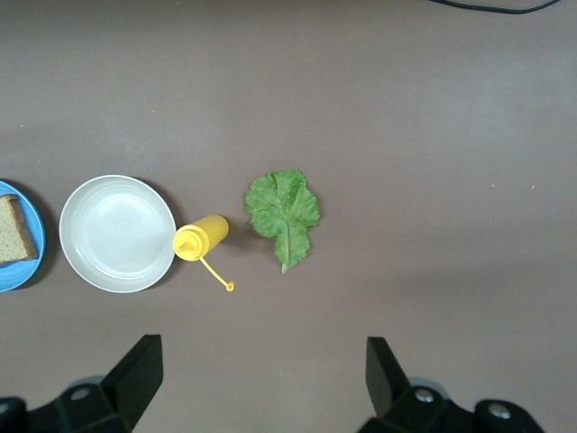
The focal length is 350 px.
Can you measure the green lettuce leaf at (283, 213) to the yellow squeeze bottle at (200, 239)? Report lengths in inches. It's about 6.4 in.
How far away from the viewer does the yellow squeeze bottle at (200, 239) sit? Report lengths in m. The yellow squeeze bottle at (200, 239) sits about 0.447 m away.
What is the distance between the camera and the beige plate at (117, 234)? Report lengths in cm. Maybe 59.4 cm.
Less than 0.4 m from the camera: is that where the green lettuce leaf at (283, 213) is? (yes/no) no
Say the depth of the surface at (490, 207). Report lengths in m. The camera is 0.574 m from the surface at (490, 207).
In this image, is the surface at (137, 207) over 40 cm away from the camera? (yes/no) yes
